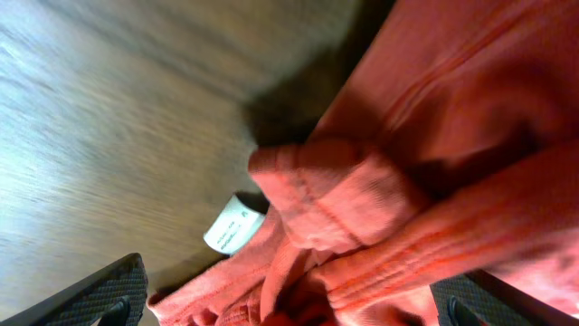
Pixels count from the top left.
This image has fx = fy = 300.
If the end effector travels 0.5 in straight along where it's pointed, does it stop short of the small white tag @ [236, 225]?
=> yes
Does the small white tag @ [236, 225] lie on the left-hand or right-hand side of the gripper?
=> Left for the small white tag @ [236, 225].
